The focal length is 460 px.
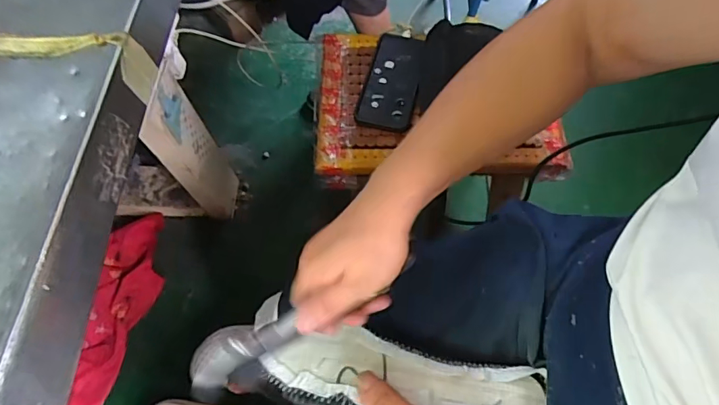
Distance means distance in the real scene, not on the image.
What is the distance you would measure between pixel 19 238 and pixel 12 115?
0.105 m

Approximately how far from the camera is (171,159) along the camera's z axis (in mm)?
815

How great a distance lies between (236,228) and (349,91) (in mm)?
552

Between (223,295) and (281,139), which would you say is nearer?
(223,295)

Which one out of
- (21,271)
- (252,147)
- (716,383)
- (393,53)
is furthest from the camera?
(252,147)

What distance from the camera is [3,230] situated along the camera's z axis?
13.69 inches

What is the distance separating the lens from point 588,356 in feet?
1.023

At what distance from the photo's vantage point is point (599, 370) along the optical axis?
299 mm

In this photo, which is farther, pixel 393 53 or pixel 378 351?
pixel 393 53

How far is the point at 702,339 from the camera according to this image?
0.768 feet

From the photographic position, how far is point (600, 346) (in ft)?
0.990

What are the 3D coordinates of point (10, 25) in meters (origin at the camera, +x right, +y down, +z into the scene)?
(-0.300, -0.155, 0.431)

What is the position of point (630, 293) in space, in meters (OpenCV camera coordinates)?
(0.176, 0.059, 0.283)

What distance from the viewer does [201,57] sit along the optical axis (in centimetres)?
120.3

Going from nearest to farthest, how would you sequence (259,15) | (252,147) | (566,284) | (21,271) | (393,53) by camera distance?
(21,271)
(566,284)
(393,53)
(252,147)
(259,15)

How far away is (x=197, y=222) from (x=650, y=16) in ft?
3.254

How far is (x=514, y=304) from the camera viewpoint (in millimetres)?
439

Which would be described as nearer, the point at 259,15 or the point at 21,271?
the point at 21,271

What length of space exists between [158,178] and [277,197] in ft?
0.851

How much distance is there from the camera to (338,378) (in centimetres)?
40.3

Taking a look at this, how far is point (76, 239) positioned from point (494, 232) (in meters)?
0.370

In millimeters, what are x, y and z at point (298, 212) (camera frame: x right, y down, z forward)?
(-145, 24, 1150)

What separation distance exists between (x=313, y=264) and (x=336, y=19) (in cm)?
116.9
